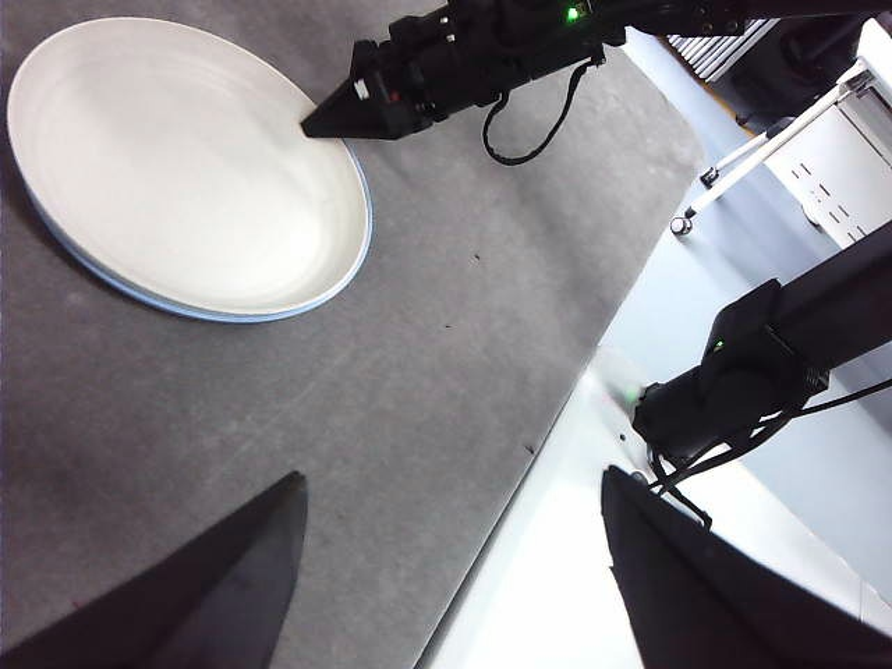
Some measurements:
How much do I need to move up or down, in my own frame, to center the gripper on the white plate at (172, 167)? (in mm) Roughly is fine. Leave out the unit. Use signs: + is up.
31
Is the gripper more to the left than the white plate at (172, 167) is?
no
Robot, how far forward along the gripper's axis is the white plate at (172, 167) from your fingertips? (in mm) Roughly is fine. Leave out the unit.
289
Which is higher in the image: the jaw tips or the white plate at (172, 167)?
the white plate at (172, 167)
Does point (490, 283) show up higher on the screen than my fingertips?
yes
